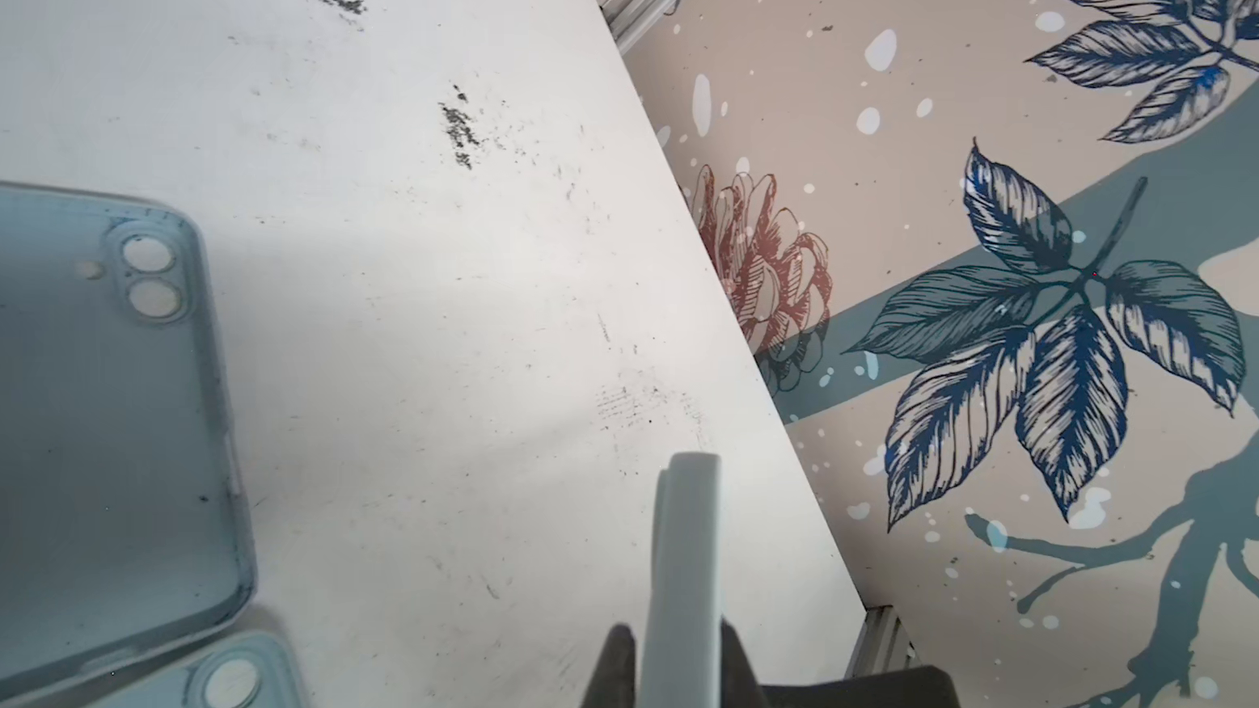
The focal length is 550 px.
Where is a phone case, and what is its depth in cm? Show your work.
Pixel: (73, 557)
Edges: (73, 192), (73, 681)
Apparent size = 681 - 192 = 489 px
Physical size ≈ 15.3 cm
Distance from the camera = focal length · physical size / apparent size = 550 · 15.3 / 489 = 17.2 cm
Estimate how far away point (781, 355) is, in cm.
64.1
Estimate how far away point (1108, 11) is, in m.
0.44
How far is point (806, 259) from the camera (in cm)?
60.5
